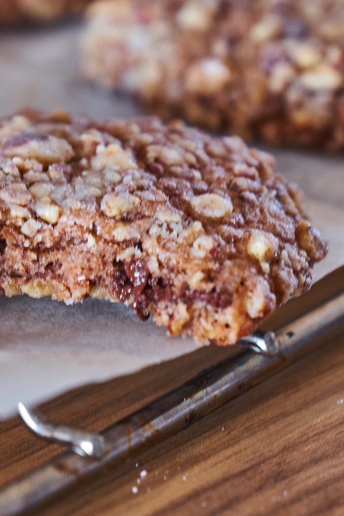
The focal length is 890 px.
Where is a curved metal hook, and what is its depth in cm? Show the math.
Location: (63, 433)
Edges: (19, 412), (105, 452)
Size in pixels = sqrt((105 - 19)^2 + (452 - 412)^2) = 95 px
Actual size: about 1.4 cm
Distance = focal length * actual size / size in pixels = 890 * 1.4 / 95 = 13.1 cm
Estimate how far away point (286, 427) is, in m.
0.143
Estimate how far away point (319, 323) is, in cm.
15.0
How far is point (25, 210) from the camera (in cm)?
15.1
